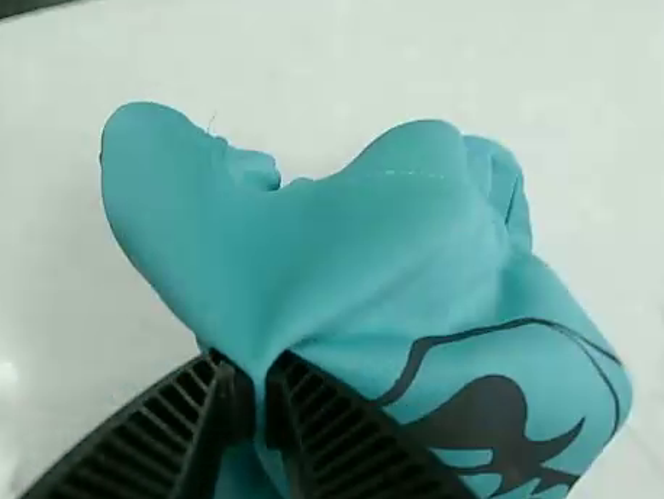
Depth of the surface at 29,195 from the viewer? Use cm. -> Maybe 44.6 cm.
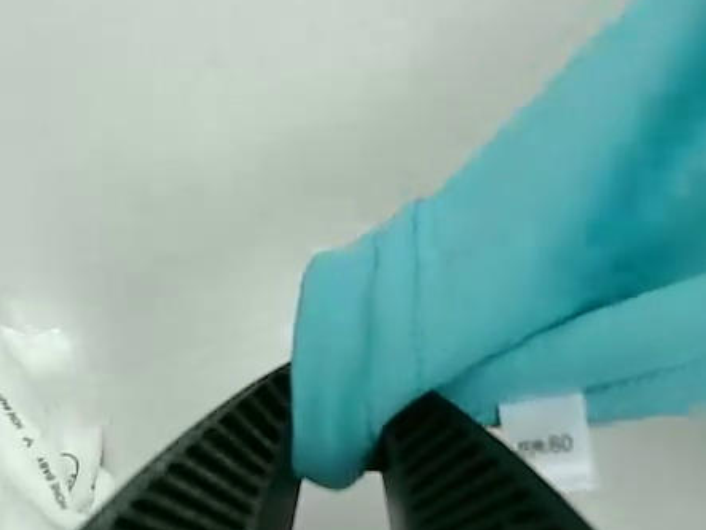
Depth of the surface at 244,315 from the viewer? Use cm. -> Maybe 35.8 cm.
